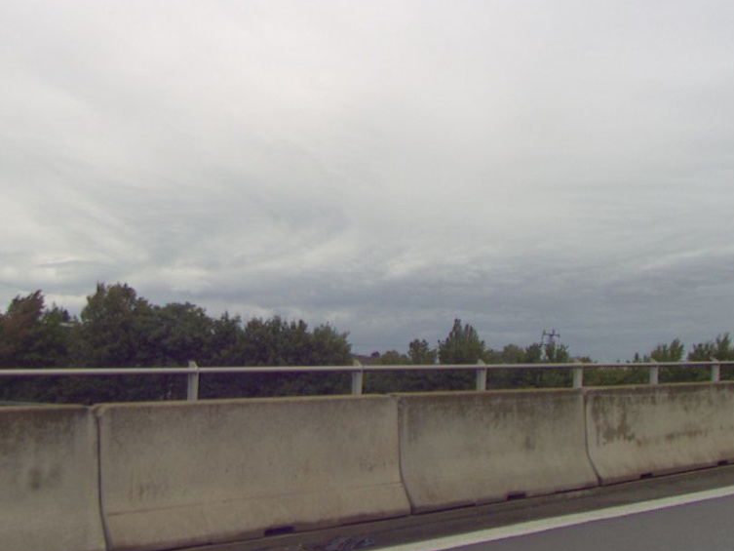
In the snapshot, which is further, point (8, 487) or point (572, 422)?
point (572, 422)

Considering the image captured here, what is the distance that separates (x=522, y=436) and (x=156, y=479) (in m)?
4.35

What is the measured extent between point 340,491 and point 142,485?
1866mm

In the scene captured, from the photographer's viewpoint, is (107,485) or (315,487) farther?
(315,487)

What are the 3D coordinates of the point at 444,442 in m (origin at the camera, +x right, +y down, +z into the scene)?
(0.69, 1.47, 9.04)

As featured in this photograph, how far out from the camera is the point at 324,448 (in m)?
7.96

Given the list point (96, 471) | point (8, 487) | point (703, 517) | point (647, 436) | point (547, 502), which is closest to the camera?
point (8, 487)

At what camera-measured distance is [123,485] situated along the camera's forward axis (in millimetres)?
6583

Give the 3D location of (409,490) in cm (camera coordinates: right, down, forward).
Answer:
(35, 179, 849)

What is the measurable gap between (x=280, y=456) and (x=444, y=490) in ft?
6.22

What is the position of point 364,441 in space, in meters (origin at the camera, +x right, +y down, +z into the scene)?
(-0.04, 1.36, 8.29)

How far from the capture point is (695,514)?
9.17 meters

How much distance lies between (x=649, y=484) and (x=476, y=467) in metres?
2.81

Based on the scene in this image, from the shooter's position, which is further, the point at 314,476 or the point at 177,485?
the point at 314,476

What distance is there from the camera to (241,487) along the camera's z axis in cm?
732

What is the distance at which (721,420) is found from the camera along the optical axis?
1318 centimetres

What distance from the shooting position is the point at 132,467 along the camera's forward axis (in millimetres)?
6673

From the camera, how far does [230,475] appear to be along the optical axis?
729cm

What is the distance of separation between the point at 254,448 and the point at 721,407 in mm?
7835

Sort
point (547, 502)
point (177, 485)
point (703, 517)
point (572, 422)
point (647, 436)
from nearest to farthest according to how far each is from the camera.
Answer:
point (177, 485)
point (703, 517)
point (547, 502)
point (572, 422)
point (647, 436)

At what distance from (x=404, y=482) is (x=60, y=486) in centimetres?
330

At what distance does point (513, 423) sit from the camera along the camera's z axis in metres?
9.79

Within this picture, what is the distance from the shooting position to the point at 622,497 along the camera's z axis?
10.3 m
